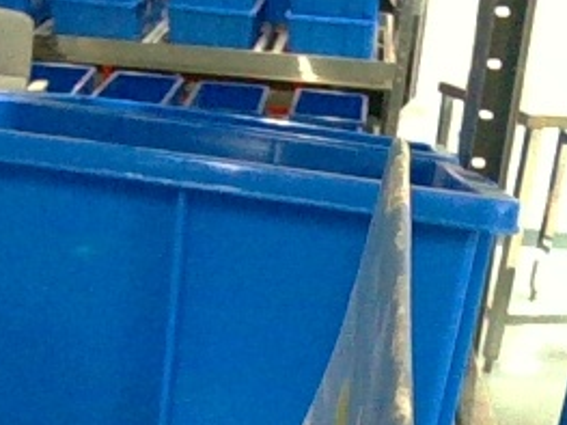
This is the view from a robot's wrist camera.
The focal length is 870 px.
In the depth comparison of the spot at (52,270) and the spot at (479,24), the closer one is the spot at (52,270).
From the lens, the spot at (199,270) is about 39.1 cm away.
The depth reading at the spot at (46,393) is 41.0 cm.
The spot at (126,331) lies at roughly 40.0 cm from the camera.
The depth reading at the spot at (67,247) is 39.7 cm.
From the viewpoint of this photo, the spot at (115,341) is 40.2 cm away.
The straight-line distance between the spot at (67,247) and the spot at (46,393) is 7.4 cm.
